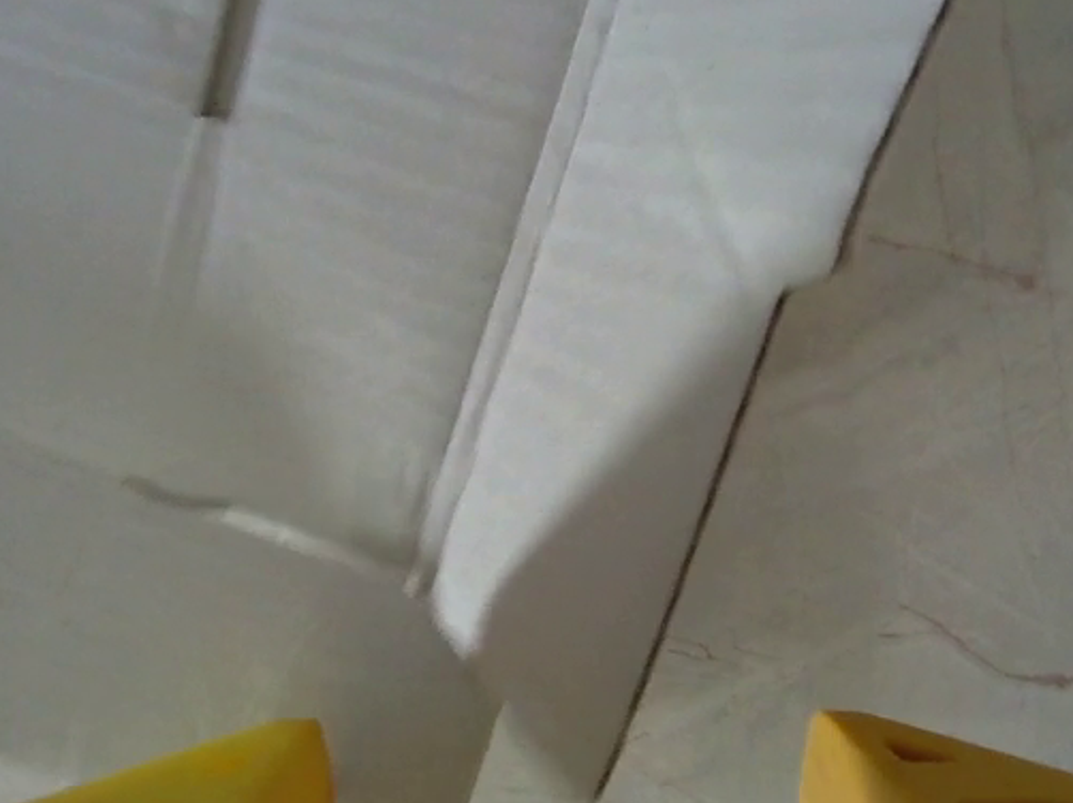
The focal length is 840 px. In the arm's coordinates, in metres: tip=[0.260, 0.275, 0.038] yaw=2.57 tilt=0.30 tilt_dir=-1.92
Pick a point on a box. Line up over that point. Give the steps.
Box: pixel (319, 325)
Where the gripper would land: (575, 660)
Gap right in the image ≈ -0.034 m
Gap up in the image ≈ 0.049 m
Image right, in the arm's axes = (cos(yaw), sin(yaw)) = (cos(2.57), sin(2.57)) = (-0.841, 0.541)
Image up, in the arm's axes = (-sin(yaw), cos(yaw)) = (-0.541, -0.841)
Move = gap right × image right + gap up × image up = -0.034 × (-0.841, 0.541) + 0.049 × (-0.541, -0.841) = (0.002, -0.060) m
Target = tip + move = (0.260, 0.275) + (0.002, -0.060) = (0.262, 0.215) m
Length of the move = √(0.002² + (-0.060)²) = 0.060 m
Already lined up (within 0.02 m)? 0.060 ≥ 0.02, so no
